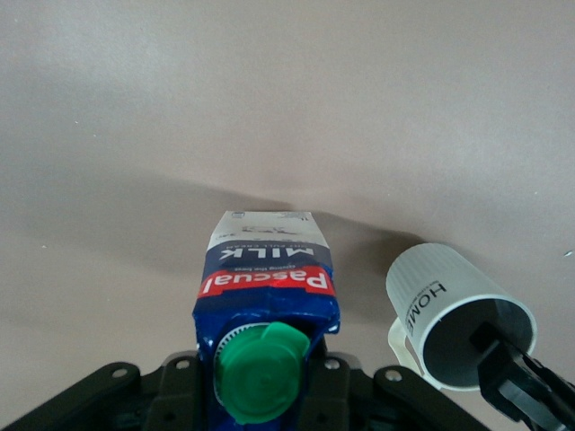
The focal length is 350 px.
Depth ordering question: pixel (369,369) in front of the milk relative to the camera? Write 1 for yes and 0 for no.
0
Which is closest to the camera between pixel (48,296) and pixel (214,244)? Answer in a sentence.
Of pixel (48,296) and pixel (214,244), nearest the camera position is pixel (214,244).
